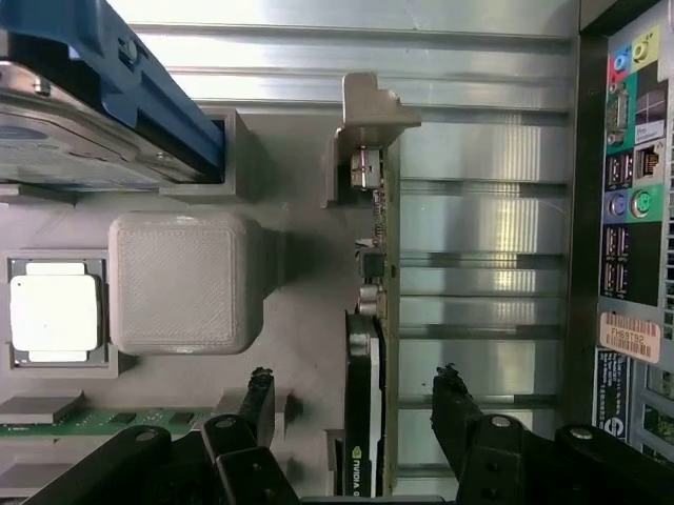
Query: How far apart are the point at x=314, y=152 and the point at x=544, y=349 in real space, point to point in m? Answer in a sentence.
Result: I'd say 0.168m.
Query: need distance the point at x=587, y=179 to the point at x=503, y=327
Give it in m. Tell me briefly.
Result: Roughly 0.089m.
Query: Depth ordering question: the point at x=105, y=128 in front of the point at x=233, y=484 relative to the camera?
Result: No
